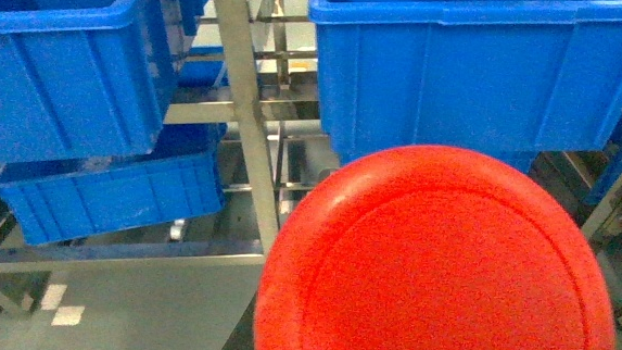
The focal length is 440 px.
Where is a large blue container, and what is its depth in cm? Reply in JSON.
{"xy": [83, 28], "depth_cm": 39.1}
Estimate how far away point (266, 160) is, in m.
0.71
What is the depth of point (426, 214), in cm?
7.7
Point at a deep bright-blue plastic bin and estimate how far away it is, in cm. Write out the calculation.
Location: (85, 197)
Opposite edges: (7, 203), (216, 165)
Apparent span = √((216 - 7)² + (203 - 165)²) = 212 px
Real span ≈ 41.0 cm
Distance = focal length · real span / apparent span = 440 · 41.0 / 212 = 85.1 cm
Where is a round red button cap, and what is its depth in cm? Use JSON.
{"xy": [430, 280], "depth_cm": 7.8}
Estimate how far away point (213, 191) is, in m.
0.97
